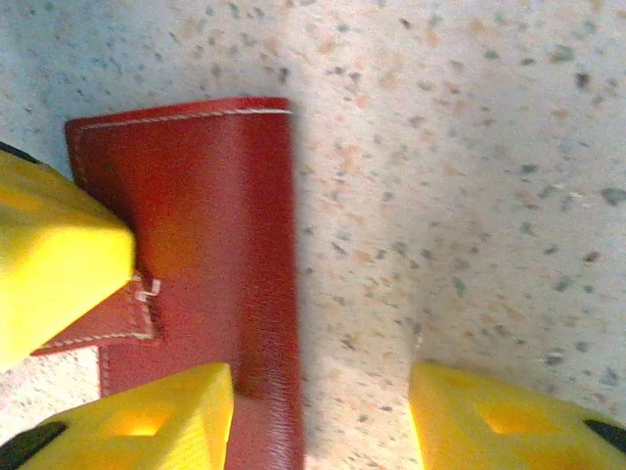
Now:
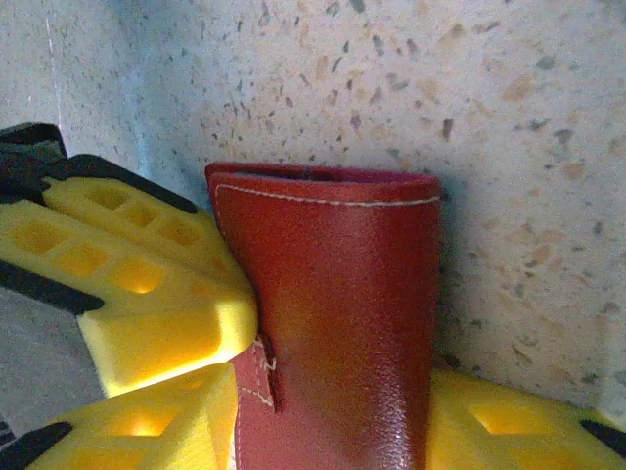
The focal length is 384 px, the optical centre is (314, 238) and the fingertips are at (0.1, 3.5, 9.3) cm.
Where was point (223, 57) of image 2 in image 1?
[96, 15]
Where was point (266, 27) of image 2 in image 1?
out of view
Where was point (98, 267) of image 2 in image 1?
out of view
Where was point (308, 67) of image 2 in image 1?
[177, 26]
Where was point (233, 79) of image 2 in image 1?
[104, 37]
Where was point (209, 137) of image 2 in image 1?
[73, 92]
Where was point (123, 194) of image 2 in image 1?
out of view
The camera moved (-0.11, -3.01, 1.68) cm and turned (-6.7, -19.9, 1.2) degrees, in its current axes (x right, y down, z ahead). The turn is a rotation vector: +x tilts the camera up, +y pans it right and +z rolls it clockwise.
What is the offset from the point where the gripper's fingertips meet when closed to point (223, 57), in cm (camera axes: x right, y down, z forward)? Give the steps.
Same point in image 1: (96, 15)
Lens distortion: small
With the camera's turn undone = (96, 15) rotated by (6.7, 19.9, -1.2) degrees = (235, -13)
Parallax in y = -13 - 57 = -70 px
Pixels from centre = -13 - 238 = -251 px
Depth = (focal length · move down - pixels from centre · move ahead) / parallax = (384 · (-3.01) - (-251) · 1.68) / (-70) = (-1155.84 - (-421.68)) / (-70) = -734.16 / (-70) = 10.5 cm
Right of the camera = (x - centre x) · depth / focal length = (223 - 314) · 10.5 / 384 = -2.5 cm
Down from the camera = (y - centre y) · depth / focal length = (57 - 238) · 10.5 / 384 = -4.9 cm
Offset = (right, down, depth) - fingertips = (-2.5, -4.9, 10.5) - (0.1, 3.5, 9.3) = (-2.6, -8.4, 1.2) cm
Between the fingers? no
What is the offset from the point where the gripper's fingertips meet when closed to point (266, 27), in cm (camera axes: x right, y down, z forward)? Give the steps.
Same point in image 1: out of view, so can't triangulate
Estimated depth ≈ 8.8 cm
Right of the camera = (x - centre x) · depth / focal length = (266 - 314) · 8.8 / 384 = -1.1 cm
Down from the camera = (y - centre y) · depth / focal length = (27 - 238) · 8.8 / 384 = -4.8 cm
Offset = (right, down, depth) - fingertips = (-1.1, -4.8, 8.8) - (0.1, 3.5, 9.3) = (-1.2, -8.3, -0.5) cm
Between the fingers? no
